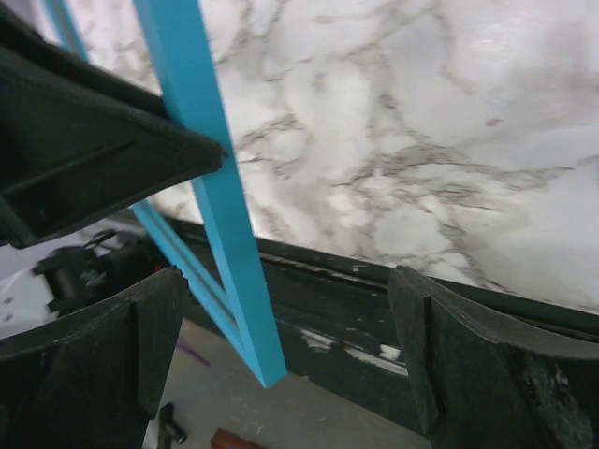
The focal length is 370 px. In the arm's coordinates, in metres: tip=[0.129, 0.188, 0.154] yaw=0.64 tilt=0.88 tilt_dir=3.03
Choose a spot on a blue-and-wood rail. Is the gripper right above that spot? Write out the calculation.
Blue-and-wood rail: at (238, 306)
Going straight down, the gripper lands at: (430, 204)
Gap right in the image: about -0.066 m
Gap up in the image: about -0.050 m
Image right, in the arm's axes = (cos(yaw), sin(yaw)) = (cos(0.64), sin(0.64)) = (0.802, 0.597)
Image up, in the arm's axes = (-sin(yaw), cos(yaw)) = (-0.597, 0.802)
Move = gap right * image right + gap up * image up = -0.066 * (0.802, 0.597) + (-0.050) * (-0.597, 0.802) = (-0.023, -0.080) m
Target = tip + move = (0.129, 0.188) + (-0.023, -0.080) = (0.106, 0.108) m
Length of the move = sqrt((-0.023)^2 + (-0.080)^2) = 0.083 m
Lined up (within 0.02 m)? 0.083 >= 0.02, so no
